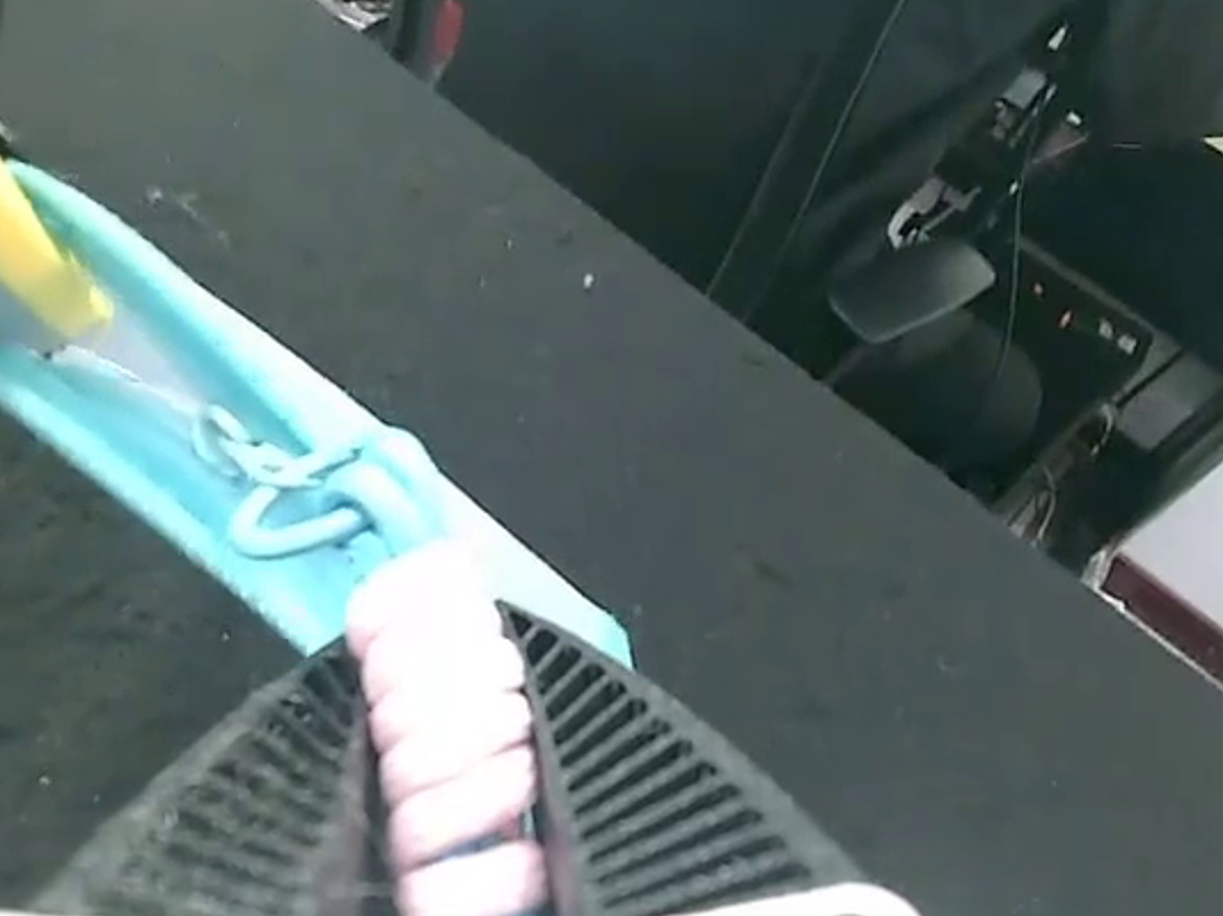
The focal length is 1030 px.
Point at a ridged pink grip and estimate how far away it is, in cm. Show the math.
Position in the image: (436, 766)
Opposite edges: (378, 753), (531, 724)
Size in pixels = sqrt((531 - 378)**2 + (753 - 724)**2) = 156 px
Physical size ~ 1.7 cm
Depth = focal length * physical size / size in pixels = 1030 * 1.7 / 156 = 11.2 cm
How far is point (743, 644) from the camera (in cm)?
34.9
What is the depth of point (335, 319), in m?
0.387
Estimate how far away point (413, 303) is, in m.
0.408
